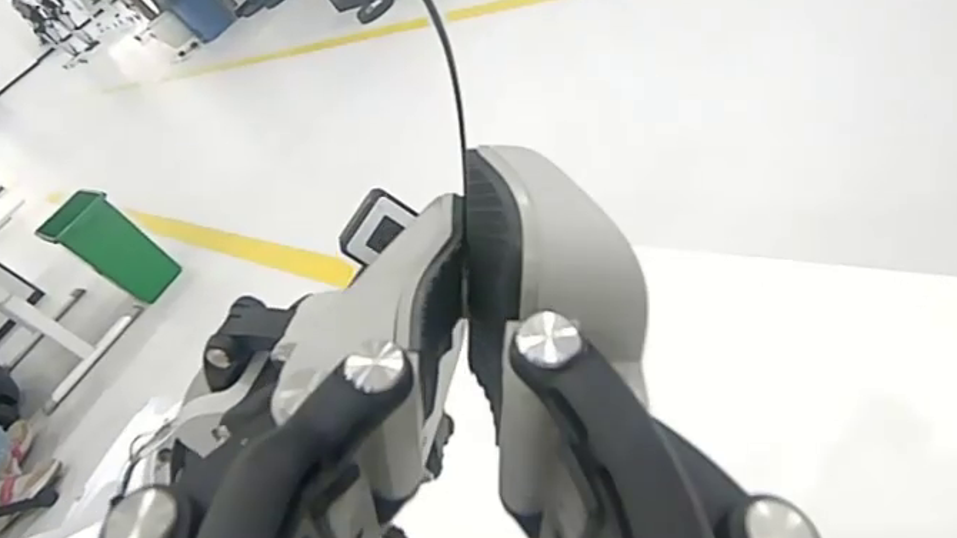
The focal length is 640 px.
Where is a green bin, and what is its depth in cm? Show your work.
Position in the image: (83, 223)
Endpoints: (58, 207), (172, 281)
Size in the image = √((172 - 58)² + (281 - 207)²) = 136 px
Real size ≈ 52.4 cm
Depth = focal length · real size / size in the image = 640 · 52.4 / 136 = 246.6 cm
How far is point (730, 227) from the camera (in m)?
1.40
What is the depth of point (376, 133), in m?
2.69
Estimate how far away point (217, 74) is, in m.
4.87
